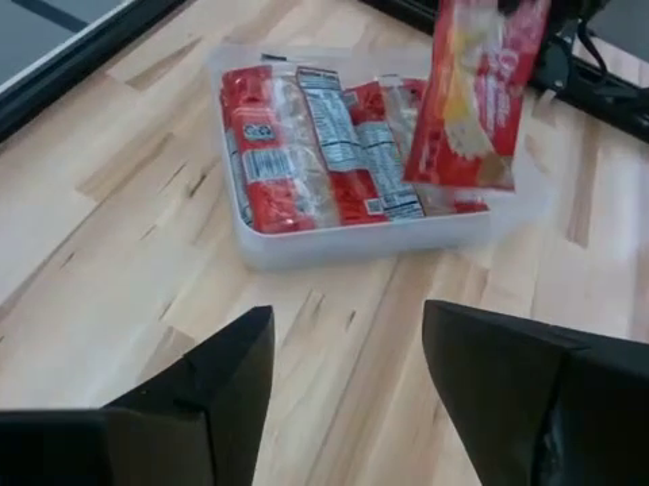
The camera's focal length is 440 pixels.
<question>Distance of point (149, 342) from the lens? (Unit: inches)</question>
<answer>11.8 in</answer>
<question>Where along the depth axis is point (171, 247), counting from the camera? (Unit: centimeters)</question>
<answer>33.8 cm</answer>
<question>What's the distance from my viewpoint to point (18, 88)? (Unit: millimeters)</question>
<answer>356 mm</answer>
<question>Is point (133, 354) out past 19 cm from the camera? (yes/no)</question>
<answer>Yes</answer>
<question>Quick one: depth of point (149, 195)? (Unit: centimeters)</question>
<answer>35.8 cm</answer>
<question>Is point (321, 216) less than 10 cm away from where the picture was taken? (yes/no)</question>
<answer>No</answer>
